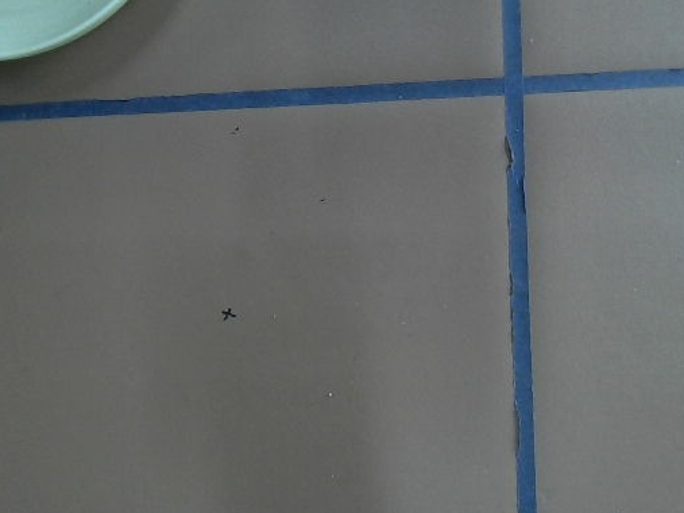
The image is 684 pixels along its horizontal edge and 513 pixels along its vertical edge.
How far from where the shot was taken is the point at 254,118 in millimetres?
364

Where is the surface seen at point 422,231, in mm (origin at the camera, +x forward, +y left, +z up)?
(353, -46, 14)

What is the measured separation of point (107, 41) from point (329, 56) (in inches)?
5.20

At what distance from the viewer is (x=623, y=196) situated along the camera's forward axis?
34.4 centimetres

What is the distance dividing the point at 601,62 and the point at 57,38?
0.978ft

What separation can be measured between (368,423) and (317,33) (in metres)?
0.23

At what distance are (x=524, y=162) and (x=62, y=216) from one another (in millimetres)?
270

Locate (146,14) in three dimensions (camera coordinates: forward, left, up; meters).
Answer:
(0.370, 0.114, 0.142)

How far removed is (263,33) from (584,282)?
0.759 feet

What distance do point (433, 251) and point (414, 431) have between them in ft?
0.34

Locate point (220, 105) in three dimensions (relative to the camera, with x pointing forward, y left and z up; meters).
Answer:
(0.365, 0.070, 0.087)

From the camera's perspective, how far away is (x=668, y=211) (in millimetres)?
341

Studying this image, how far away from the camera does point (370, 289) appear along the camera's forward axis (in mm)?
355

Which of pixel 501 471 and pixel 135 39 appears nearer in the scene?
pixel 501 471

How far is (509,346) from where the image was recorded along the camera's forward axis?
34.7cm

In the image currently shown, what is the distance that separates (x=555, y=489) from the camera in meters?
0.34

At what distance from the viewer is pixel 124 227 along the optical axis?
0.37 m

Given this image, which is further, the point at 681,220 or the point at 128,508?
the point at 128,508

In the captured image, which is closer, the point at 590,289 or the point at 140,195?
the point at 590,289

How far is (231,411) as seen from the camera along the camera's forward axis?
0.36 meters

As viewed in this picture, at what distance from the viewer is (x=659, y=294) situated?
0.34 meters
